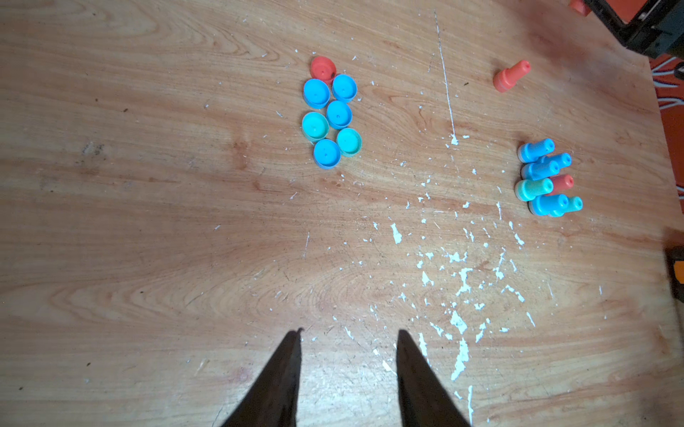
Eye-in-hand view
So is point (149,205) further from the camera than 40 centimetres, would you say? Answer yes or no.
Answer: No.
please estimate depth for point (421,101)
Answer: 29.0 centimetres.
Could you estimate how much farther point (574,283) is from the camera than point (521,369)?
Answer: 5.3 centimetres.
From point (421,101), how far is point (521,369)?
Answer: 31.1 centimetres.
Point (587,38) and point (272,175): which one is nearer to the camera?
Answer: Point (272,175).
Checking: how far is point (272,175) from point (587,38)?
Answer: 63.6 centimetres.
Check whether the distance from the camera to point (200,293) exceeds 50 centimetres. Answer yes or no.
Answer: No.
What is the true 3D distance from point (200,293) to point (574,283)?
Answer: 44.5 centimetres.
